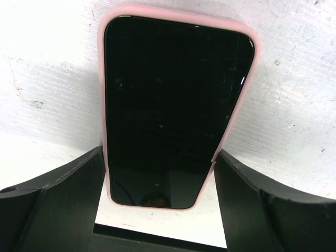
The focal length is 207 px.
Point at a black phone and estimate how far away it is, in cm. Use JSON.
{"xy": [168, 105], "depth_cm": 11.4}
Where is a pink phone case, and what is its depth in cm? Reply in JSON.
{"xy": [173, 16], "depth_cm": 8.9}
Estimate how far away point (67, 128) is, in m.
0.14
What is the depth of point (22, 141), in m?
0.14
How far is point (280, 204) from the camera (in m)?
0.06
